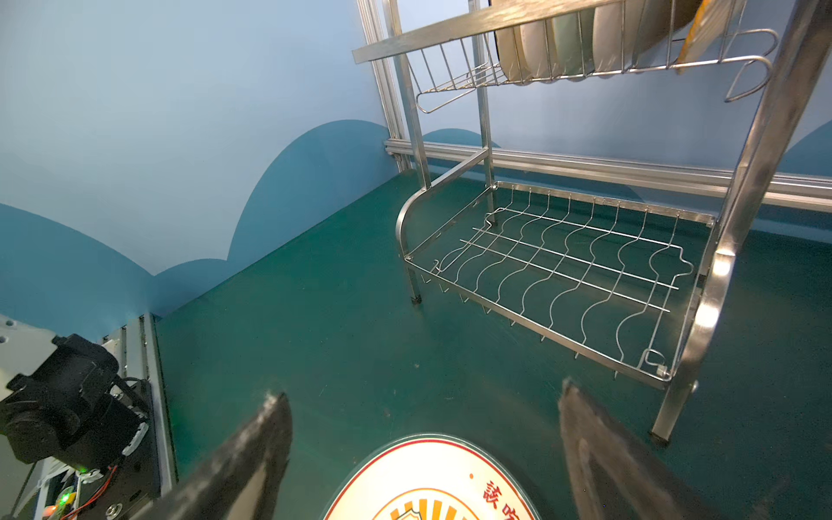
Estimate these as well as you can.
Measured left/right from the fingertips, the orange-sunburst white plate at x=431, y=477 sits 13 millimeters to the right.
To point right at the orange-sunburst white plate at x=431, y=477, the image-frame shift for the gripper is down.
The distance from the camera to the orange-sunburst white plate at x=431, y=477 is 278 millimeters.
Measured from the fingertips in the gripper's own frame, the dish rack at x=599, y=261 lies 277 millimeters to the right, 134 millimeters down and 328 millimeters forward.
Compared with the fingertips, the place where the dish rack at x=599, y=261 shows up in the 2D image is higher.
